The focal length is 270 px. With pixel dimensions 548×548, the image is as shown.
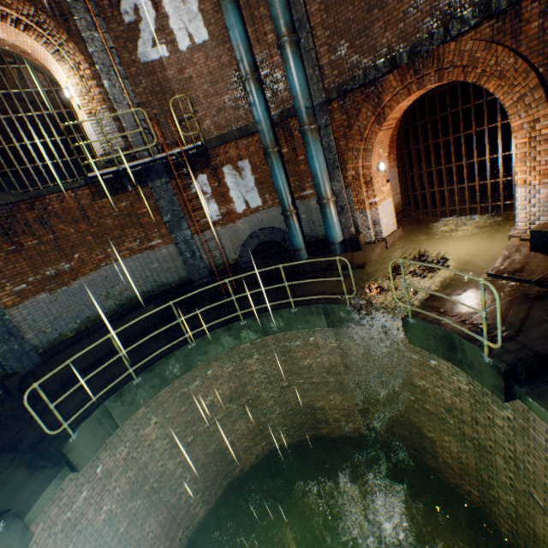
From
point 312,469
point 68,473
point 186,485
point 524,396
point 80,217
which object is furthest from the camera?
point 312,469

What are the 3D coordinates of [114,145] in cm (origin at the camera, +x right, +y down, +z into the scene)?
(-489, -392, 840)

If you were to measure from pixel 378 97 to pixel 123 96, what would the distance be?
729cm

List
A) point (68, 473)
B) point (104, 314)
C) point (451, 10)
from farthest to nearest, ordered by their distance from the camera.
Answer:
point (104, 314)
point (451, 10)
point (68, 473)

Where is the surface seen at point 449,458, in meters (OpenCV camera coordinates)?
(4.15, 4.38, 6.50)

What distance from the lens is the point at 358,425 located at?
28.1 feet

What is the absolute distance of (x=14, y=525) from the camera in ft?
13.3

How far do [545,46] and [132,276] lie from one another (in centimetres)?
1126

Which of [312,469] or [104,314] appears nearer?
[104,314]

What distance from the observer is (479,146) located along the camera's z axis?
1524cm

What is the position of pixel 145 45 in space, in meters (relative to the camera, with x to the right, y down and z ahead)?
(-3.82, -6.76, 8.12)

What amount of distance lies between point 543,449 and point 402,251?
559 centimetres

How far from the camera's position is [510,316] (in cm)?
447

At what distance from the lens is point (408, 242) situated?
8.94m

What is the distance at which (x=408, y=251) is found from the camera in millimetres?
8383

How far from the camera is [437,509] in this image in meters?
7.92

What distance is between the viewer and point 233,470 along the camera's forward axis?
862cm

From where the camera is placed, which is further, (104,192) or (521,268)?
(104,192)

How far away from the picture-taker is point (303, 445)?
367 inches

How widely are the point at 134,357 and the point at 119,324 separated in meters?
2.15

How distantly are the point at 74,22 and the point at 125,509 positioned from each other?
12486 mm

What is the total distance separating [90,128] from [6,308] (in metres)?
5.66

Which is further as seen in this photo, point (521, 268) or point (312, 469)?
point (312, 469)
